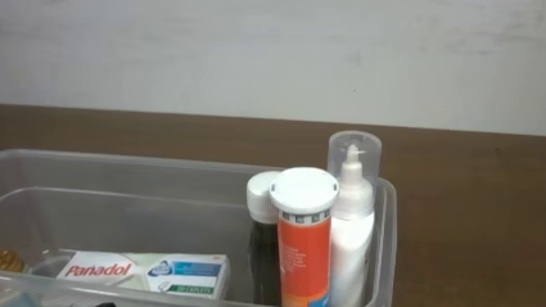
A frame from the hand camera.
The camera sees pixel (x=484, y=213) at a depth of 40.1 cm.
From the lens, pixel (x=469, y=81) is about 55.5 cm away.
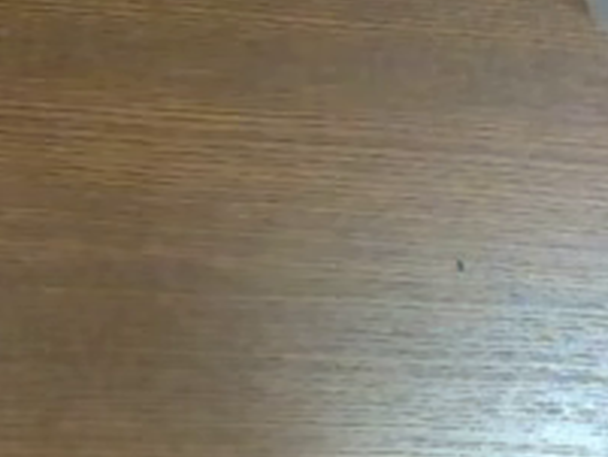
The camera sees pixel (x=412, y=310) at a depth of 30.6 cm.
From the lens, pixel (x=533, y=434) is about 33.1 cm away.
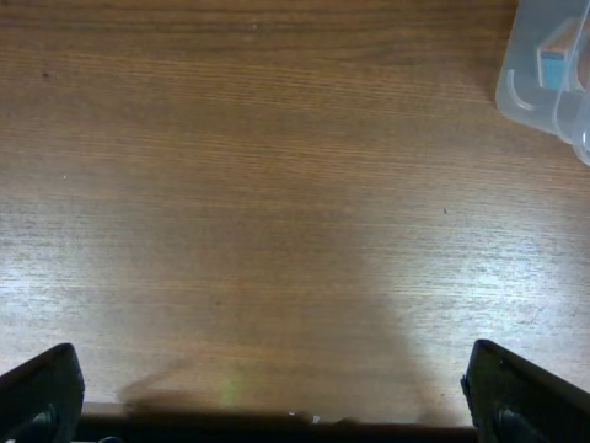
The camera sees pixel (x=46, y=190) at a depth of 27.0 cm.
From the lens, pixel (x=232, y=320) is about 31.7 cm away.
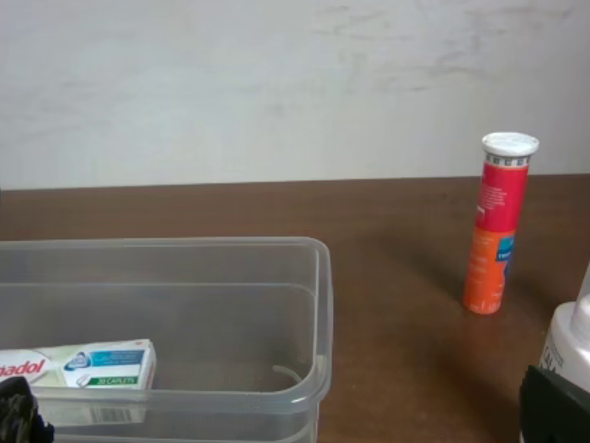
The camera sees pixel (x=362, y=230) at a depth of 51.4 cm.
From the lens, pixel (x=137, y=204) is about 60.4 cm away.
